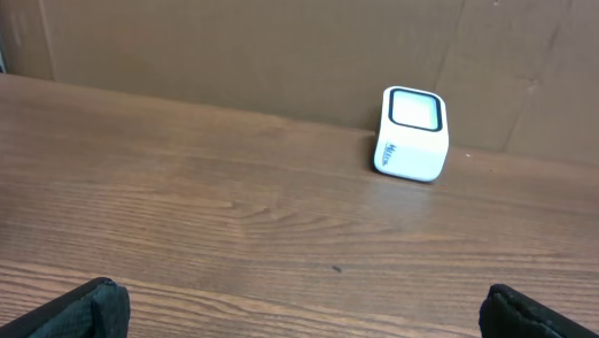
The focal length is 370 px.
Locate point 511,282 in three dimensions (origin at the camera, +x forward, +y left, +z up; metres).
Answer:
(0.356, -0.205, -0.109)

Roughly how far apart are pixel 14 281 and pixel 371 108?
0.507m

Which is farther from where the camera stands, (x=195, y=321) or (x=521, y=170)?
(x=521, y=170)

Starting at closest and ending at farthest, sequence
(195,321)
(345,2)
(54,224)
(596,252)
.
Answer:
(195,321) → (54,224) → (596,252) → (345,2)

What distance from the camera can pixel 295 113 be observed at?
0.632 meters

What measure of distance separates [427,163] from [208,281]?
1.031 ft

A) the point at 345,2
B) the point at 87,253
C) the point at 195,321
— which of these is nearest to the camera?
the point at 195,321

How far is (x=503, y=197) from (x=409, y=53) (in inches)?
9.77

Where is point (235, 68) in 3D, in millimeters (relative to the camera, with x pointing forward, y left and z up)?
(604, 103, 163)

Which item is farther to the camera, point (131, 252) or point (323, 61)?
point (323, 61)

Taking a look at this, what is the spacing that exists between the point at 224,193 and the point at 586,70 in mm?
563

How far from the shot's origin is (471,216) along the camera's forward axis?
1.452ft

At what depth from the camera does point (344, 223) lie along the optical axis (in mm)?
398

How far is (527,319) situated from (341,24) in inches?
21.11

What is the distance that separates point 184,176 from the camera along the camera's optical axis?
0.435 metres

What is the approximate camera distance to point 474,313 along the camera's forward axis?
316 millimetres

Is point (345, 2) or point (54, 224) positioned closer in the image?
point (54, 224)

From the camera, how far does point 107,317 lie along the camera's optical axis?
89 mm

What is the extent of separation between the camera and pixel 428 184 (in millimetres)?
497

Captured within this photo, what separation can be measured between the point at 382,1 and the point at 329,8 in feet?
0.250

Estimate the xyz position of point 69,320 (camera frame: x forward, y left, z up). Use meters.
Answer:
(0.076, 0.047, -0.031)

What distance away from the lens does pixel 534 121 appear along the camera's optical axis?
599 mm

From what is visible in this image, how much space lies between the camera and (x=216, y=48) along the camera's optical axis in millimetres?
592
